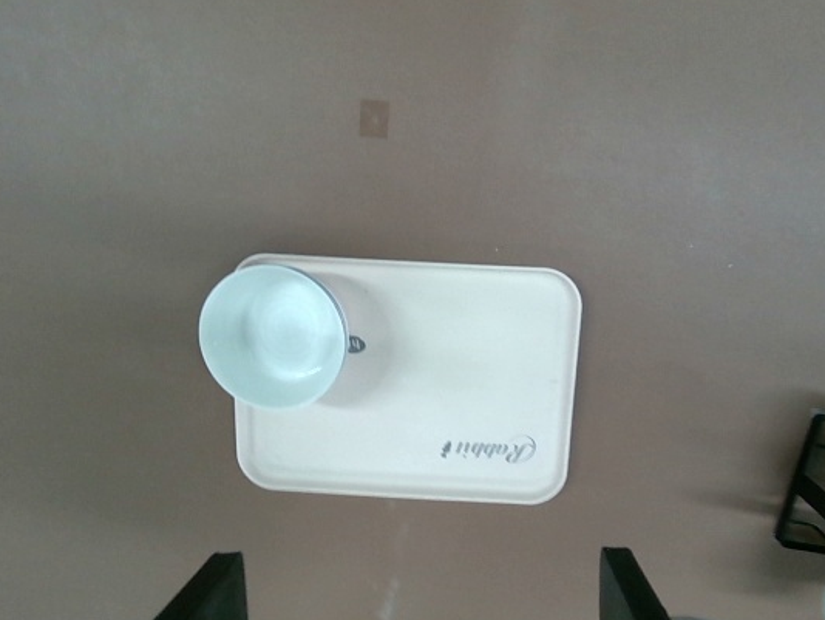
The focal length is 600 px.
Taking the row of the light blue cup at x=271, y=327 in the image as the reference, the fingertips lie below it.
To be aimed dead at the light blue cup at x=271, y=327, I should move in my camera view up.
